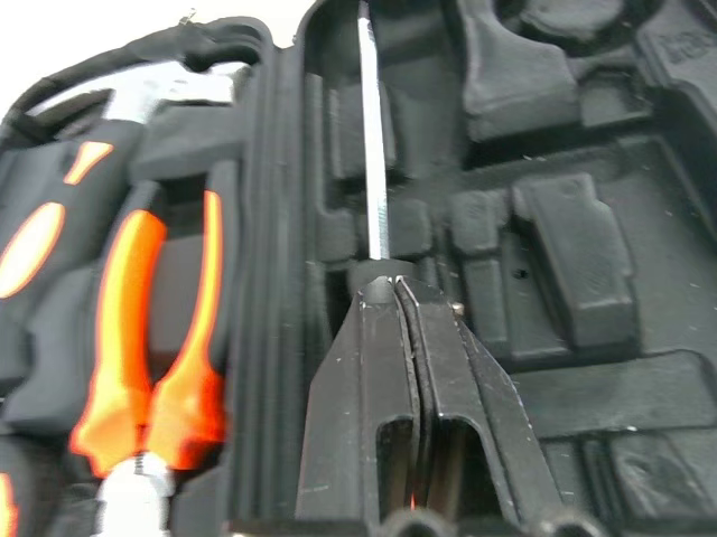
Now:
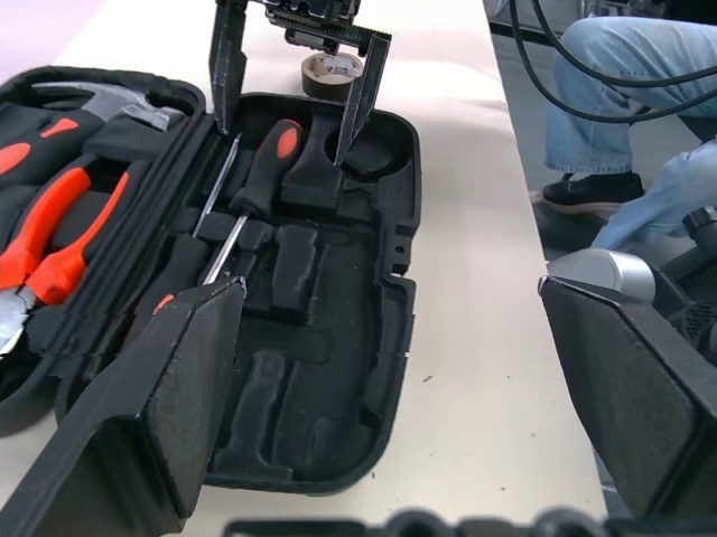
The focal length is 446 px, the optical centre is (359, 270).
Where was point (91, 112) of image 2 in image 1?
[119, 119]
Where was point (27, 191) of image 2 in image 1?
[83, 278]
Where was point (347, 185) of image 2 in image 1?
[578, 68]
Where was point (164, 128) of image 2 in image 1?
[229, 98]
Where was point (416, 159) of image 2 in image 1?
out of view
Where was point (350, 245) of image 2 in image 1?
[630, 175]
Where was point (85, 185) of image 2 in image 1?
[160, 234]
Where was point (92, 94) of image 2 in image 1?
[110, 92]
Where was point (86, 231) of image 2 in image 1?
[194, 311]
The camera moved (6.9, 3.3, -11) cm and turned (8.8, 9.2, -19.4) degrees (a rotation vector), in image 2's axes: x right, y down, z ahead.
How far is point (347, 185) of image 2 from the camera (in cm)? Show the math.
In image 1: (578, 68)
Lens distortion: small
Corrected for the turn = (578, 68) rotated by (-8.8, -9.2, 19.4) degrees = (526, 218)
Parallax in x = 526 − 347 = 179 px
Pixels from centre = 526 − 359 = 167 px
Depth = (focal length × move right − pixels from centre × move ahead) ÷ parallax = (446 × 6.9 − 167 × (-11)) ÷ 179 = (3077.4 − (-1837)) ÷ 179 = 4914.4 ÷ 179 = 27.5 cm
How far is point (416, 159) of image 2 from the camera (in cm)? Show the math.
In image 1: out of view, so can't triangulate
Estimated depth ≈ 28.1 cm
